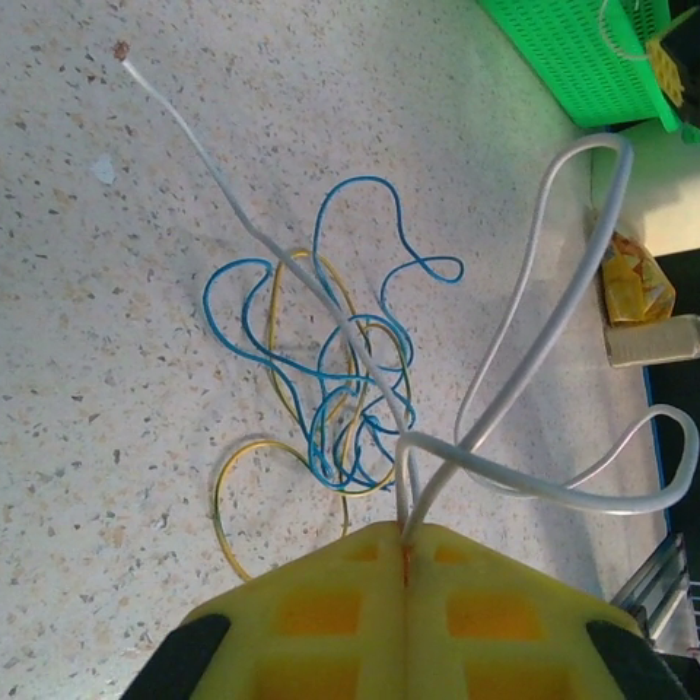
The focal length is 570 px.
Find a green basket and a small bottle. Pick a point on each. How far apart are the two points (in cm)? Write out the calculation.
Green basket: at (604, 88), depth ≈ 52.8 cm
Small bottle: at (691, 336), depth ≈ 53.8 cm
Gap across the image ≈ 24.8 cm
Depth gap = 53.8 - 52.8 = 1.0 cm
Distance = sqrt(gap across the image^2 + depth gap^2) = sqrt(24.8^2 + 1.0^2) = 24.8 cm
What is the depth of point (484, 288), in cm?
39.4
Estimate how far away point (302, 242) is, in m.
0.259
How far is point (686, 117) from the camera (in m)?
0.398
